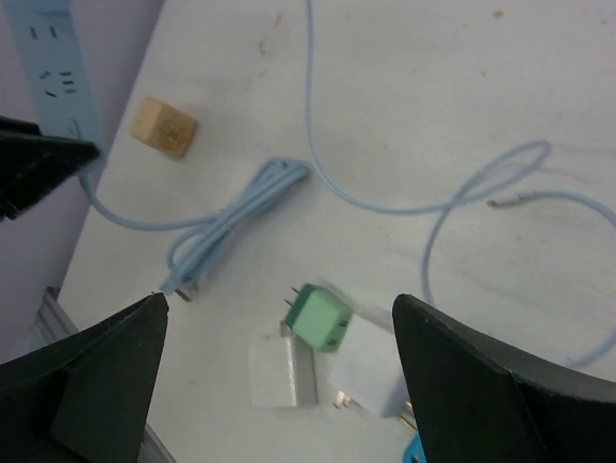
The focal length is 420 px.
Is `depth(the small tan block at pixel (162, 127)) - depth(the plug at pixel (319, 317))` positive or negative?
positive

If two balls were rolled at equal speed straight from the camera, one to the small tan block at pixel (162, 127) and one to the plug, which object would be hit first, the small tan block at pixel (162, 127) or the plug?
the plug

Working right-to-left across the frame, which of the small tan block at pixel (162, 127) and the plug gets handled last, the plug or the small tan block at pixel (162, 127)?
the small tan block

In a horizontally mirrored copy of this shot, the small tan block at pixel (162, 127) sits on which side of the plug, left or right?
right

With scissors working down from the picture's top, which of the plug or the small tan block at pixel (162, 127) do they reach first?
the small tan block

